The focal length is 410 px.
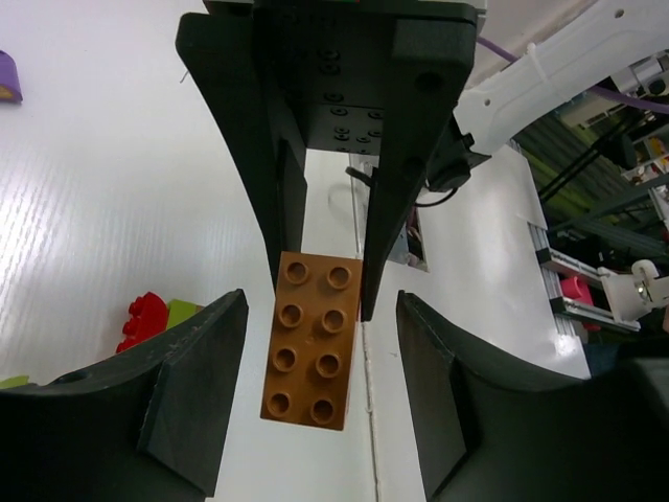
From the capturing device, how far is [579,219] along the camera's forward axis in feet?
9.28

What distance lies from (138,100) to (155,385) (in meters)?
0.38

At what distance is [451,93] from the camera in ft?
0.38

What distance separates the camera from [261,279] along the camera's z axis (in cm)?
40.4

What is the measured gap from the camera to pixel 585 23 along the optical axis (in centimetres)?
34.3

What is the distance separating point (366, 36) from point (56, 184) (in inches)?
11.80

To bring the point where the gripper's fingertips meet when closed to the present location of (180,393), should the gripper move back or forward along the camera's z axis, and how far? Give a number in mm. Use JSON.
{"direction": "back", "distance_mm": 59}

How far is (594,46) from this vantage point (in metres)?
0.34

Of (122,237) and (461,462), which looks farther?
(122,237)

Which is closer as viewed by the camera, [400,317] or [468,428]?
[468,428]

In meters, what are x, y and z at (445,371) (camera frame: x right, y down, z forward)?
(0.022, 0.025, 0.084)

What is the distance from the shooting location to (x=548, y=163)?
3748mm

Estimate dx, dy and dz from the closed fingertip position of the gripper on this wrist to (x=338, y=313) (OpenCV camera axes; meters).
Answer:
(0.007, 0.005, 0.007)

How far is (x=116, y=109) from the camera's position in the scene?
369mm

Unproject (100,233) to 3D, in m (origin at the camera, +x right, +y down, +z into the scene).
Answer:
(-0.188, -0.014, 0.322)

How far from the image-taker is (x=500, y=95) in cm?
40.2

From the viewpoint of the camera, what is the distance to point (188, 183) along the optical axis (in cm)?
39.0

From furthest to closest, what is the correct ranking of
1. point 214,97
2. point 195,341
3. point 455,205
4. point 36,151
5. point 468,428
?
1. point 455,205
2. point 36,151
3. point 214,97
4. point 195,341
5. point 468,428

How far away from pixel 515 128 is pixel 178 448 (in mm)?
426

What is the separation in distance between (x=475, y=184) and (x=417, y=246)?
0.913 ft

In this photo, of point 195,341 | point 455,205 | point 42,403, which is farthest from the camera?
point 455,205

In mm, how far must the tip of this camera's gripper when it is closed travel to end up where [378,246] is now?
34

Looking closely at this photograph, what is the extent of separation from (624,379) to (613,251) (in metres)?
3.13

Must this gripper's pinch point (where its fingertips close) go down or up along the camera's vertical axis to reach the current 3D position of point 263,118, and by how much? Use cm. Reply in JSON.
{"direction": "up", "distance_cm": 6.2}

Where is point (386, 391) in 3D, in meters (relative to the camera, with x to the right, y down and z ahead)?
(0.053, 0.154, 0.450)

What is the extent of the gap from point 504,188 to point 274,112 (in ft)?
2.71

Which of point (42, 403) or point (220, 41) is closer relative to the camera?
point (42, 403)
